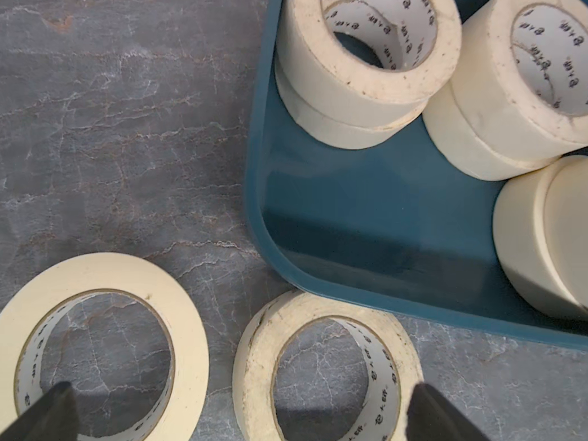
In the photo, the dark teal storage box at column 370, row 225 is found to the right of the gripper.
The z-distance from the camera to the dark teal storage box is 28.4 centimetres.
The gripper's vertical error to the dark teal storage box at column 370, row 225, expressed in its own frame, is 6.3 centimetres down.
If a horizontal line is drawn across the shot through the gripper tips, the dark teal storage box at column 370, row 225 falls above it.
